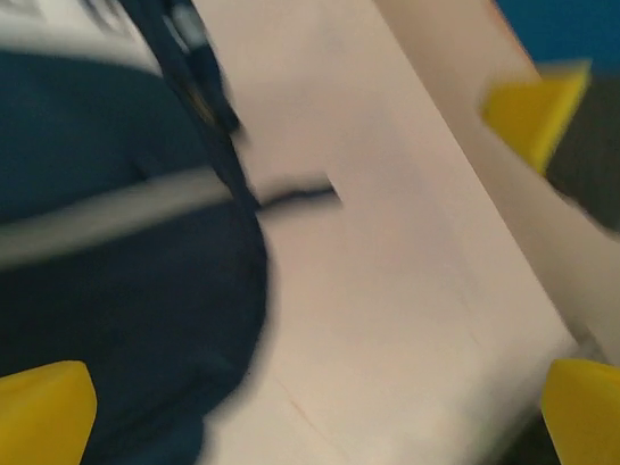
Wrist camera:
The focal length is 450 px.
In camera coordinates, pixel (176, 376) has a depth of 23.2 centimeters.
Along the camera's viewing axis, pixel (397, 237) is 48.6 centimeters out.
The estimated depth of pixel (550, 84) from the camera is 15.3 centimeters.
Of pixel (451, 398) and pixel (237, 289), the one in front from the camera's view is pixel (237, 289).
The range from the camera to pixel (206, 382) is 24.5 centimeters.
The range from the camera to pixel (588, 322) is 64.0 centimeters.
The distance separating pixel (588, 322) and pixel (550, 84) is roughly 60.8 centimeters.
